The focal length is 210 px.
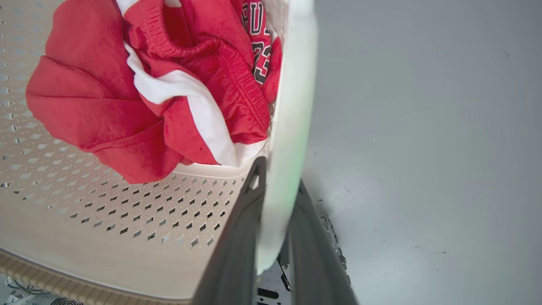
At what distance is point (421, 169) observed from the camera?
1.279ft

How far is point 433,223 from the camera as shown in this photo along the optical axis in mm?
408

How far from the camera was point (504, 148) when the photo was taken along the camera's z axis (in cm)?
36.2

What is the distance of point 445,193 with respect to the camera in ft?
1.29

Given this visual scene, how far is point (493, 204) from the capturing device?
1.265 feet

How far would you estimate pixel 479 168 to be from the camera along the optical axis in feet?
1.23

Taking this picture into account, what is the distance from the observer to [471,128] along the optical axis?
366mm
